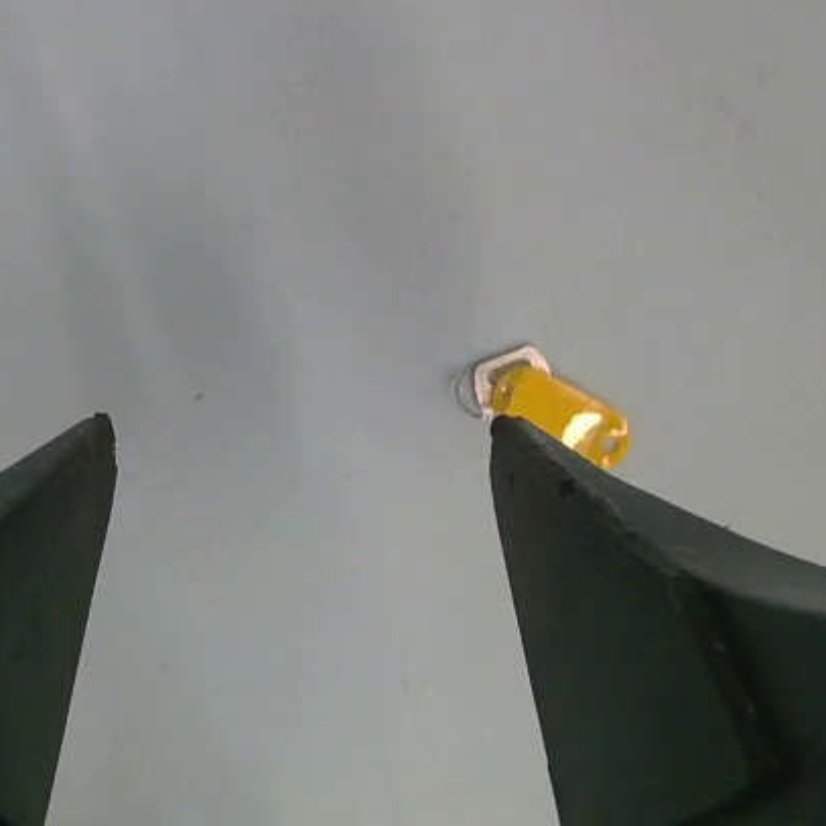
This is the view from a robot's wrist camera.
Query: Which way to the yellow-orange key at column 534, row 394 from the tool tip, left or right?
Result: right
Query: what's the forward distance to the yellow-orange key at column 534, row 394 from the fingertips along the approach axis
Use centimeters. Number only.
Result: 6.5
